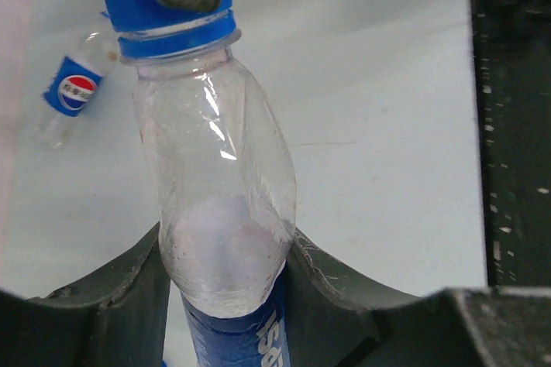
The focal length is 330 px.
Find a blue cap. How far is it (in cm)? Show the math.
Location: (163, 31)
Opposite edges: (115, 29), (235, 29)
Size in the image = 235 - 115 = 120 px
True size ≈ 2.8 cm
Depth = focal length * true size / size in the image = 330 * 2.8 / 120 = 7.7 cm
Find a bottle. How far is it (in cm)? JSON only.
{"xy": [89, 61], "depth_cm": 48.0}
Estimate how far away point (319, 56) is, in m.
0.353
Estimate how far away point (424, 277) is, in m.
0.284
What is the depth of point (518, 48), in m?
0.270
